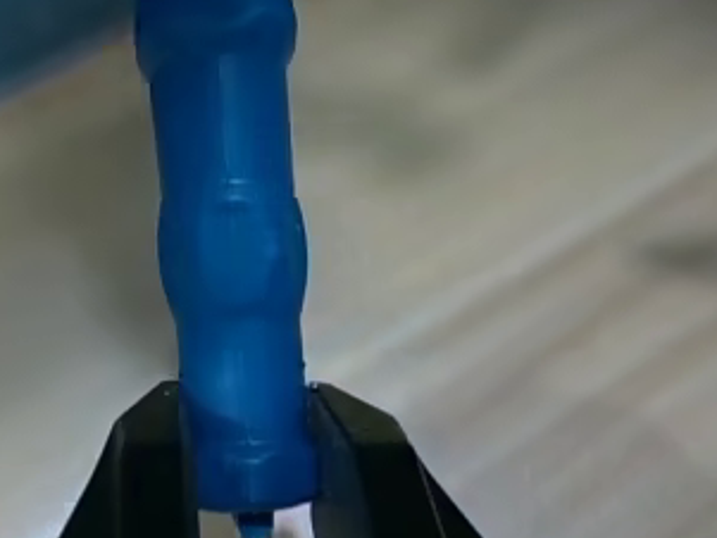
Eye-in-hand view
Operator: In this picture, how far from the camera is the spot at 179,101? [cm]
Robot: approx. 13.1 centimeters
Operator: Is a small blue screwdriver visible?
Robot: yep
